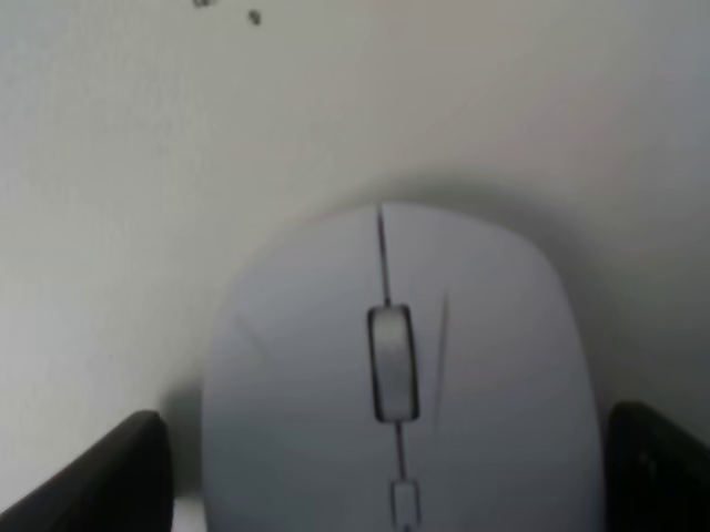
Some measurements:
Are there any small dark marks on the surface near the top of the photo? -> Yes, there are.
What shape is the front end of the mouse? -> The front end of the mouse is rounded, like a dome.
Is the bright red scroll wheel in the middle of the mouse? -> The scroll wheel is in the middle of the mouse, but it is grey rather than bright red.
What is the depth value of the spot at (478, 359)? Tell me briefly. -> Maybe 0.097 meters.
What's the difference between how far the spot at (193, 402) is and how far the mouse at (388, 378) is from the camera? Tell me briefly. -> Roughly 0.025 meters.
